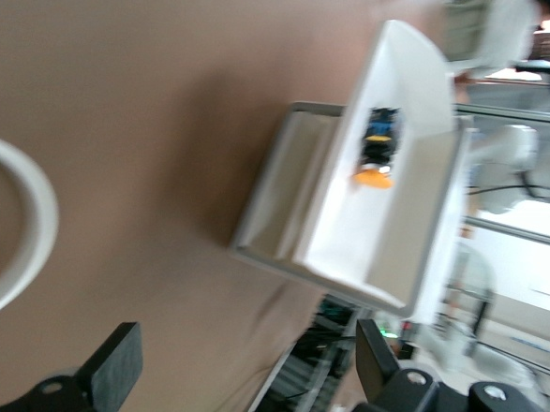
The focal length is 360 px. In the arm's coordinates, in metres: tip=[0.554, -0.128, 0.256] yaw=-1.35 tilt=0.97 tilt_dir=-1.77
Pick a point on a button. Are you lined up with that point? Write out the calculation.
Button: pixel (379, 145)
Where the gripper would land if it went straight down: (15, 190)
Error right in the image ≈ 0.272 m
Error up in the image ≈ 0.006 m
Image right, in the arm's axes = (cos(yaw), sin(yaw)) = (cos(-1.35), sin(-1.35)) = (0.219, -0.976)
Image up, in the arm's axes = (-sin(yaw), cos(yaw)) = (0.976, 0.219)
Move = error right * image right + error up * image up = 0.272 * (0.219, -0.976) + 0.006 * (0.976, 0.219) = (0.065, -0.264) m
Target = tip + move = (0.554, -0.128) + (0.065, -0.264) = (0.619, -0.392) m
Length of the move = sqrt(0.065^2 + (-0.264)^2) = 0.272 m
Lined up (within 0.02 m)? 0.272 >= 0.02, so no
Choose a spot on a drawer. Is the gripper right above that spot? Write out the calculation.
Drawer: pixel (383, 198)
Where the gripper would land if it went straight down: (15, 190)
Error right in the image ≈ 0.342 m
Error up in the image ≈ -0.088 m
Image right, in the arm's axes = (cos(yaw), sin(yaw)) = (cos(-1.35), sin(-1.35)) = (0.219, -0.976)
Image up, in the arm's axes = (-sin(yaw), cos(yaw)) = (0.976, 0.219)
Move = error right * image right + error up * image up = 0.342 * (0.219, -0.976) + (-0.088) * (0.976, 0.219) = (-0.011, -0.353) m
Target = tip + move = (0.554, -0.128) + (-0.011, -0.353) = (0.543, -0.481) m
Length of the move = sqrt((-0.011)^2 + (-0.353)^2) = 0.353 m
Lined up (within 0.02 m)? 0.353 >= 0.02, so no
